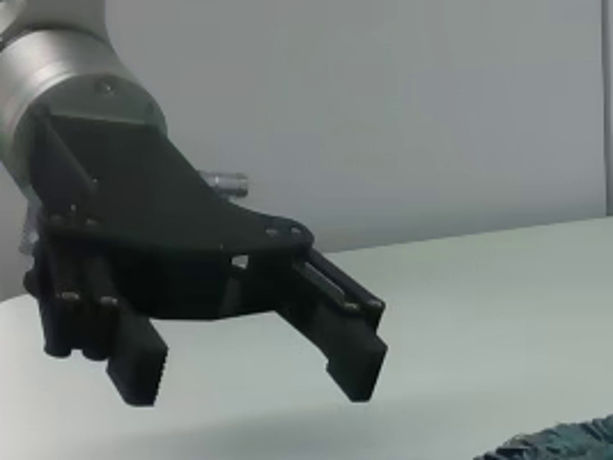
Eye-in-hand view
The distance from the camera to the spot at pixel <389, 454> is 22.8 in.
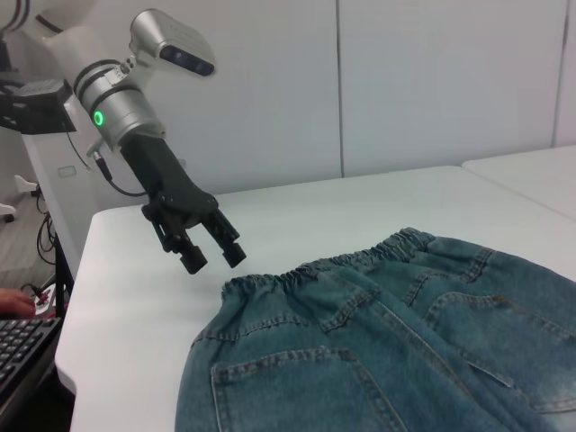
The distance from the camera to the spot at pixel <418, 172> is 34.2 in.
